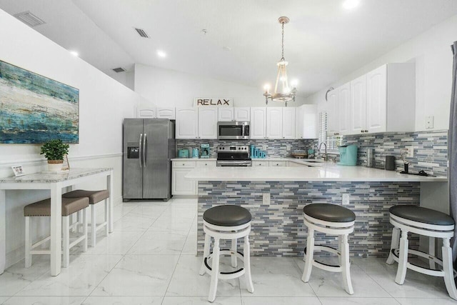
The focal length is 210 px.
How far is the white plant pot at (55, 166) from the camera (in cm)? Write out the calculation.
Opposite edges: (47, 165), (62, 165)
Actual size ~ 17.2 cm
Apparent size = 62 - 47 = 15 px
Distance from the camera = focal length * actual size / apparent size = 210 * 17.2 / 15 = 240.8 cm
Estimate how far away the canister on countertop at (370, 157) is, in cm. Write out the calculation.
Opposite edges: (370, 148), (370, 167)
Actual size ~ 28.2 cm
Apparent size = 167 - 148 = 19 px
Distance from the camera = focal length * actual size / apparent size = 210 * 28.2 / 19 = 311.7 cm
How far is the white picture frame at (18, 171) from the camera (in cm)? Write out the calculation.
Opposite edges: (16, 165), (19, 176)
Actual size ~ 11.2 cm
Apparent size = sqrt((19 - 16)**2 + (176 - 165)**2) = 11 px
Distance from the camera = focal length * actual size / apparent size = 210 * 11.2 / 11 = 213.8 cm
